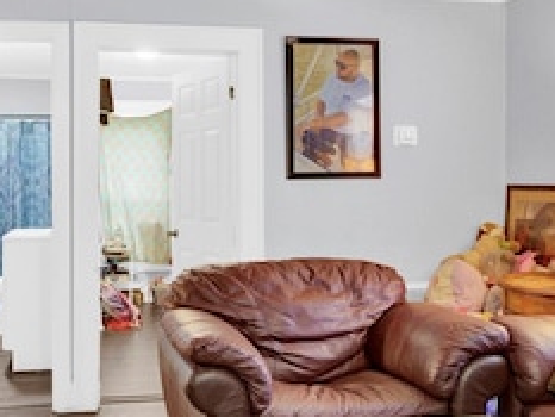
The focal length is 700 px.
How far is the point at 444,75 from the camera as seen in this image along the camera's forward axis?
452 centimetres

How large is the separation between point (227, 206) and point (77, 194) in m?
0.96

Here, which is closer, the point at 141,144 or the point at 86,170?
the point at 86,170

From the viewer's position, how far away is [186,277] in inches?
121

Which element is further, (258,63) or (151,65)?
(151,65)

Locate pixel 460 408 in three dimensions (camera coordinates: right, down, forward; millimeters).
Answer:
(644, 716, 2629)

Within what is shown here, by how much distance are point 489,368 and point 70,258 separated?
2.26 metres

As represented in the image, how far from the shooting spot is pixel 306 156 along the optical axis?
167 inches

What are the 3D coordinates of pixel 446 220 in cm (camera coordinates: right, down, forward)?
(104, 7, 455)

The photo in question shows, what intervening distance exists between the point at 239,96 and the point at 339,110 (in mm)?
629

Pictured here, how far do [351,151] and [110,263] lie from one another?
325 cm

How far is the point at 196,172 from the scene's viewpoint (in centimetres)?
480

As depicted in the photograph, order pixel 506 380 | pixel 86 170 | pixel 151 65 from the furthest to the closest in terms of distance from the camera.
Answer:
1. pixel 151 65
2. pixel 86 170
3. pixel 506 380

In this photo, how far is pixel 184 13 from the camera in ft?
13.3

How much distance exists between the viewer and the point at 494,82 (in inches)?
181

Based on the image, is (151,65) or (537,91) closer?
(537,91)

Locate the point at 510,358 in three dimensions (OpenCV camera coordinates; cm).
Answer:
(86, 56, 275)

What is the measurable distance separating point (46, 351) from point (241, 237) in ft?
5.17

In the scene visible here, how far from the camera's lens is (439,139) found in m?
4.52

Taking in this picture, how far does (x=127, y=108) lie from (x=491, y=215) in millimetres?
4233

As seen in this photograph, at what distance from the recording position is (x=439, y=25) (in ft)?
14.8

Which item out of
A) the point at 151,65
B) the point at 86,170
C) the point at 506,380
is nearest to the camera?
the point at 506,380

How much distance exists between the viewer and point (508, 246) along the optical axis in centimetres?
429
